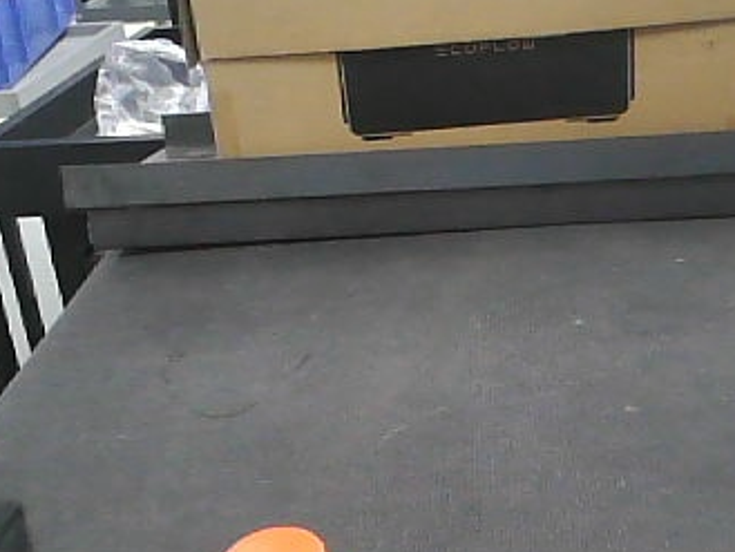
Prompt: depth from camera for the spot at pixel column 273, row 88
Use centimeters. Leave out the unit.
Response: 91.8

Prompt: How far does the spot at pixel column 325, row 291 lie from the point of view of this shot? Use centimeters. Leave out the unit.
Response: 86.7

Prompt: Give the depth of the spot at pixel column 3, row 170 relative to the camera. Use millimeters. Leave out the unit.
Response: 1377

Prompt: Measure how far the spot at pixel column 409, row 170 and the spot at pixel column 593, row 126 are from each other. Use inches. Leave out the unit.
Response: 6.2

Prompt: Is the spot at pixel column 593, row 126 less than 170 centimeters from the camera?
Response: yes

